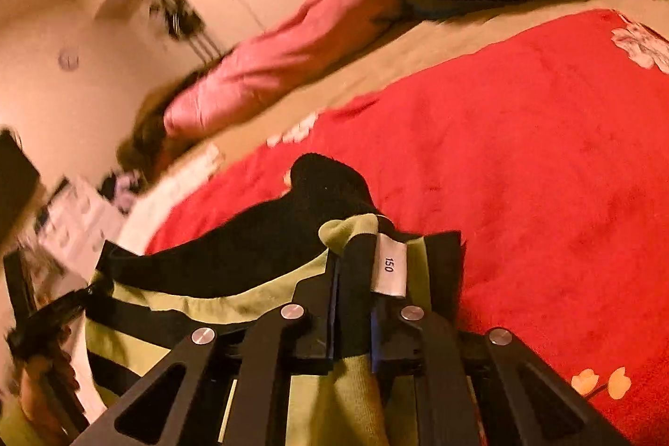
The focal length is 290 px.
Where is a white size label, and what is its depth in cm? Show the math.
Position in the image: (391, 262)
Edge pixels: (373, 264), (407, 266)
Span in the image = sqrt((407 - 373)^2 + (266 - 264)^2) = 34 px
Actual span ≈ 1.4 cm
Depth = focal length * actual span / span in the image = 290 * 1.4 / 34 = 11.9 cm
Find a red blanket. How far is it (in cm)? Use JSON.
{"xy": [565, 204], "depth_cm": 14.7}
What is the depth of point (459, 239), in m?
0.172
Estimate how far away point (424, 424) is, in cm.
4.2
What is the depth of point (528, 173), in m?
0.178
